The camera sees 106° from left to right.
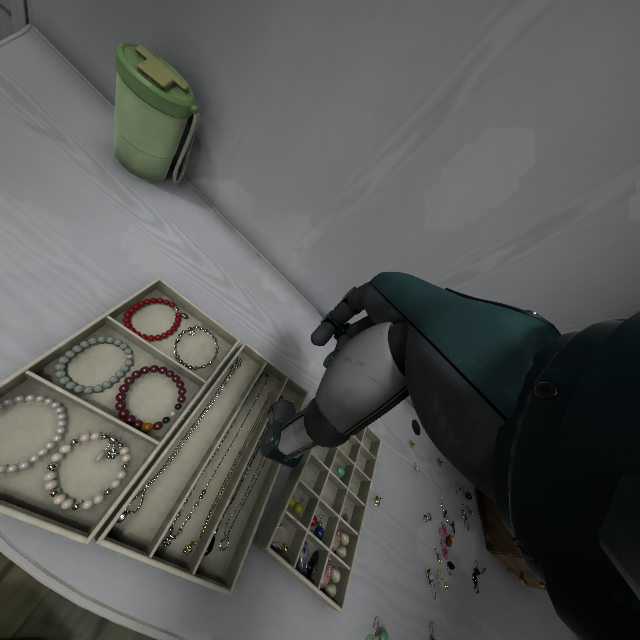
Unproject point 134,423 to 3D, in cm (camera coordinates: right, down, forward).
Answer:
(-17.4, 9.7, 22.4)

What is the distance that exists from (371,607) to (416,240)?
492 mm

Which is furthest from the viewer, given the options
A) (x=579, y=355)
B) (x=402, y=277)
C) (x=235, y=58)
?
(x=235, y=58)

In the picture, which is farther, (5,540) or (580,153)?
(580,153)

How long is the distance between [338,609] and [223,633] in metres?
0.12

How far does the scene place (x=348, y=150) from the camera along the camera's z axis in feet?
1.01

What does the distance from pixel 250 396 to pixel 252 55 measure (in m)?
0.42

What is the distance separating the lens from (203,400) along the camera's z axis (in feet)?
0.84

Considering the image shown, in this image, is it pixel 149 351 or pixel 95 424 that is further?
pixel 149 351

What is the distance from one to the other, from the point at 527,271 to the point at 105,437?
0.51 meters

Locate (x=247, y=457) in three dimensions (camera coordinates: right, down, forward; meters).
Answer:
(-0.081, 0.154, 0.266)

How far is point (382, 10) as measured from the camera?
23.0cm

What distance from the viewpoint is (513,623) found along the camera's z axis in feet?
1.56

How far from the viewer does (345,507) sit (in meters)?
0.34

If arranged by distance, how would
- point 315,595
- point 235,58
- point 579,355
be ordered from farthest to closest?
point 235,58
point 315,595
point 579,355

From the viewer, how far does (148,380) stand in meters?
0.25

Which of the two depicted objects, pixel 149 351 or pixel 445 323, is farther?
pixel 149 351

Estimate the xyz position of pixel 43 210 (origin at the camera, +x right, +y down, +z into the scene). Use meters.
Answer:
(-0.299, -0.118, 0.257)

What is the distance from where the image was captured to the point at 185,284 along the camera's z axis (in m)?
0.33

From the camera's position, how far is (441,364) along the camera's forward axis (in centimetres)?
6.2

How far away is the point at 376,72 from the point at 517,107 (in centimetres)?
14.9

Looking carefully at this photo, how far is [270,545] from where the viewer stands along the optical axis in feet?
0.79

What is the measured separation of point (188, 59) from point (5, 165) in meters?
0.24
